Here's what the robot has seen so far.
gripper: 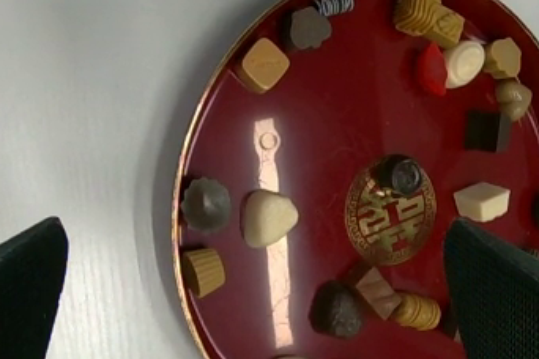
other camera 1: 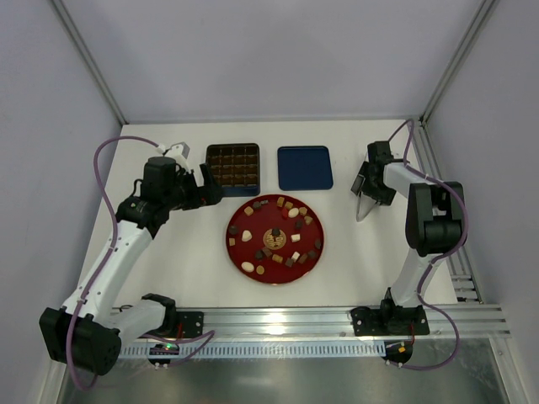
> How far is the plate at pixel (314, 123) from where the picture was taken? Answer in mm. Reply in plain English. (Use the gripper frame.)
Close to 372 millimetres.
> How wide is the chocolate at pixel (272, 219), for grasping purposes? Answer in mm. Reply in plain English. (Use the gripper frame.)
I'd say 32 millimetres.
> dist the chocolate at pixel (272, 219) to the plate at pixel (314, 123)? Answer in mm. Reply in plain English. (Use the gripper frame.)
Estimated: 66 millimetres.
